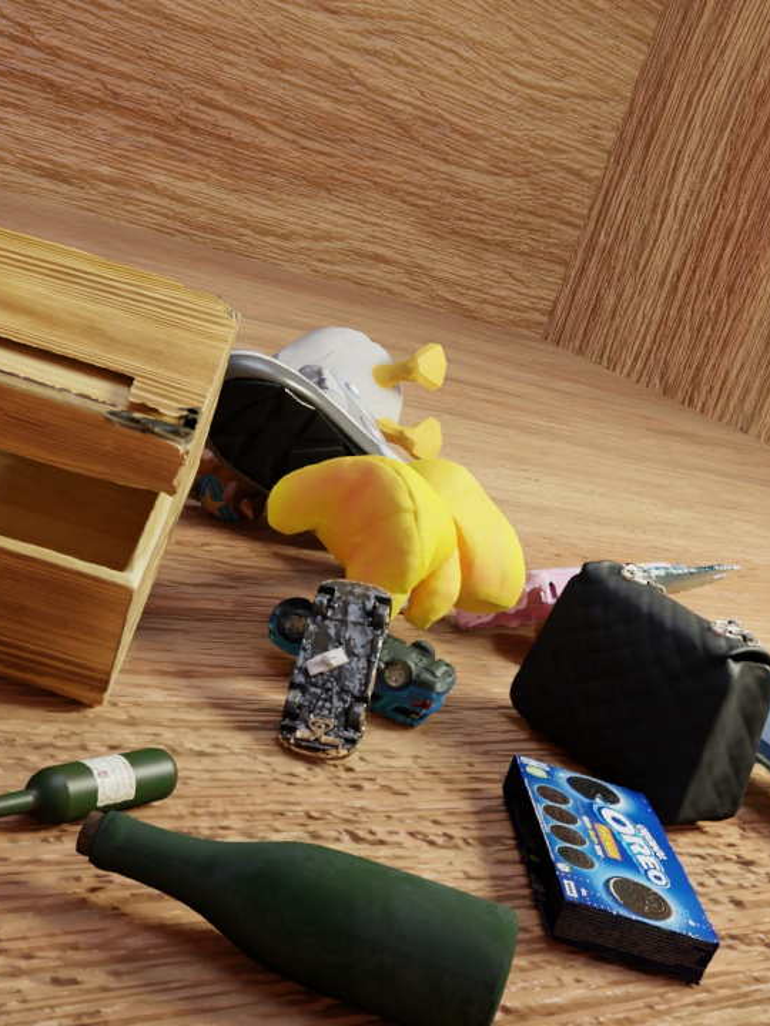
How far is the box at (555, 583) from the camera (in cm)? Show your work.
Edge pixels: (458, 628), (732, 565)
True size ≈ 22.0 cm
Size in the image = √((732 − 458)² + (628 − 565)²) = 281 px
Focal length ≈ 1310 px
Distance from the camera = focal length × true size ÷ size in the image = 1310 × 22.0 ÷ 281 = 102.6 cm
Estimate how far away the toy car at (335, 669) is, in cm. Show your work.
Edge pixels: (356, 581), (315, 756)
True size ≈ 10.2 cm
Size in the image = √((356 − 315)² + (756 − 581)²) = 180 px
Distance from the camera = focal length × true size ÷ size in the image = 1310 × 10.2 ÷ 180 = 74.2 cm
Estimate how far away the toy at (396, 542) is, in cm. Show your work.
Edge pixels: (314, 464), (512, 607)
True size ≈ 15.9 cm
Size in the image = √((512 − 314)² + (607 − 464)²) = 244 px
Distance from the camera = focal length × true size ÷ size in the image = 1310 × 15.9 ÷ 244 = 85.4 cm
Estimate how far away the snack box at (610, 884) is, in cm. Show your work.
Edge pixels: (513, 757), (698, 982)
True size ≈ 15.0 cm
Size in the image = √((698 − 513)² + (982 − 757)²) = 291 px
Distance from the camera = focal length × true size ÷ size in the image = 1310 × 15.0 ÷ 291 = 67.5 cm
